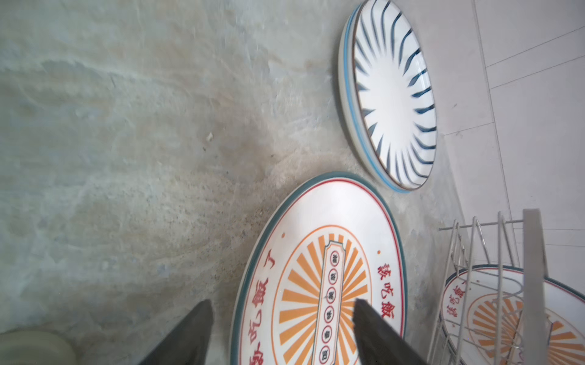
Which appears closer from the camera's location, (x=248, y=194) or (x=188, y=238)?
(x=188, y=238)

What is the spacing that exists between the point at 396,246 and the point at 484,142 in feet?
1.275

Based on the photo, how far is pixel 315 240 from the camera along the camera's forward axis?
165mm

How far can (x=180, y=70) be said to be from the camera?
0.117 meters

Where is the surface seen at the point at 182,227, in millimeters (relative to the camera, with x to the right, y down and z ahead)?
(-55, 17, 113)

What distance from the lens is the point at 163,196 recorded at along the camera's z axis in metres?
0.108

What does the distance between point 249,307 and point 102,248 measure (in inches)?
2.99

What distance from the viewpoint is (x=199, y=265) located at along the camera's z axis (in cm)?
11.6

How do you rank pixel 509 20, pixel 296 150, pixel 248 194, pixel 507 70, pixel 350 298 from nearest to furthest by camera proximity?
pixel 248 194, pixel 296 150, pixel 350 298, pixel 509 20, pixel 507 70

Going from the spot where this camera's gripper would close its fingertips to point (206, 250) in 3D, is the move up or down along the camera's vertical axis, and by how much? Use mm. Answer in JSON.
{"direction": "up", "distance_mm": 21}

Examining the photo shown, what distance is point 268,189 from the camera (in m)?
0.148

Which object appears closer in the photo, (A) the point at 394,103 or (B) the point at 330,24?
(B) the point at 330,24

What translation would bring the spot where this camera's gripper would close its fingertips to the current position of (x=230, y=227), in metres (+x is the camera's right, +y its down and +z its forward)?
(-0.032, -0.032, 0.035)

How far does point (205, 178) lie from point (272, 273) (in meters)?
0.071

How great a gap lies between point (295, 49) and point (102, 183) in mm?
166

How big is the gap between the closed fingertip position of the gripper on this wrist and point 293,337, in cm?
6.7

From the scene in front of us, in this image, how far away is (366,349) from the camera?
0.081 meters

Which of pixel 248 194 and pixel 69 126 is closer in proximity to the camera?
pixel 69 126

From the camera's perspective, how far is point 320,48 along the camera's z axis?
0.195m

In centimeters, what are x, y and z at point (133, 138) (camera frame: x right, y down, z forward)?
(-7.4, -2.6, 10.2)

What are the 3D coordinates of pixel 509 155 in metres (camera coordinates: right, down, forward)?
(0.450, -0.073, 0.404)

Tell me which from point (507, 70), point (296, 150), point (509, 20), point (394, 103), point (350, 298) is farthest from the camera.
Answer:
point (507, 70)

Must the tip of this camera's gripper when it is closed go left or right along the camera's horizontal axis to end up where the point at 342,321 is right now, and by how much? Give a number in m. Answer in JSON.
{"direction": "right", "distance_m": 0.053}

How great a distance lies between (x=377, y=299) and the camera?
0.210 meters

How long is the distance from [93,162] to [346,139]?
19.6 cm

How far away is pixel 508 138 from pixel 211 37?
54.9 cm

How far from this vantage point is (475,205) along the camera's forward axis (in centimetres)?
48.2
